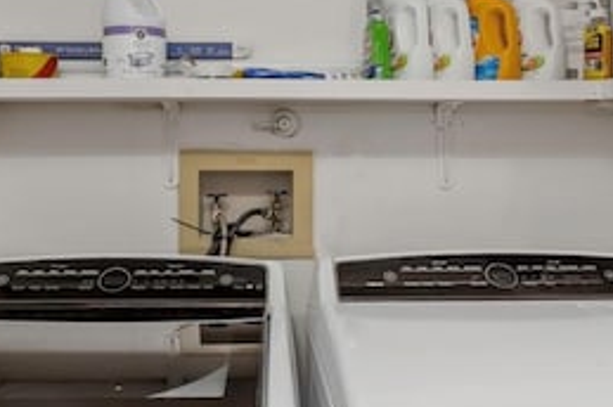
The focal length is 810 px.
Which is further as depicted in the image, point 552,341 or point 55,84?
point 55,84

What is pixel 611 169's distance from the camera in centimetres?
220

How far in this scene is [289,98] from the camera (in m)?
1.87

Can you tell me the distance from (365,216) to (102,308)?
2.46ft

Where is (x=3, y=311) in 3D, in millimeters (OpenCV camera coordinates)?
(-654, 228, 1781)

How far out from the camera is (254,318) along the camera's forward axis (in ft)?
5.45

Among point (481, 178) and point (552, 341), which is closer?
point (552, 341)

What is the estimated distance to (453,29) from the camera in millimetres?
1919

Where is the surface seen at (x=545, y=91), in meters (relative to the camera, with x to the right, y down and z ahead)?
(0.55, -0.26, 1.84)

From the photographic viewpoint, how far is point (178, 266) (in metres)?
1.93

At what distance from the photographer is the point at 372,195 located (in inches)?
86.2

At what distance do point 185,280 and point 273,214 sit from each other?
0.39m

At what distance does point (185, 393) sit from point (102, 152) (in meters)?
1.11

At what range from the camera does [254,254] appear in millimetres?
2194

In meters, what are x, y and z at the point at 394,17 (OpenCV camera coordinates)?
(0.21, -0.46, 1.95)

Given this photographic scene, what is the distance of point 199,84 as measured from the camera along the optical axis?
1.84m

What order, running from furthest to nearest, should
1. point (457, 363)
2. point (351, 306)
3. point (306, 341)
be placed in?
point (306, 341) → point (351, 306) → point (457, 363)

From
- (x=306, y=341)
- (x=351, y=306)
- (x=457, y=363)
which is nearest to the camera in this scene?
(x=457, y=363)

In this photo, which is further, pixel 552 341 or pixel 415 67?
pixel 415 67

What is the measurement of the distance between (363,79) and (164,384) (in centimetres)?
96

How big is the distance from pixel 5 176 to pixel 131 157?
1.11 ft

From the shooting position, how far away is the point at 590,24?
73.7 inches

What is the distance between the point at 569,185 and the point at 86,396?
1.47m
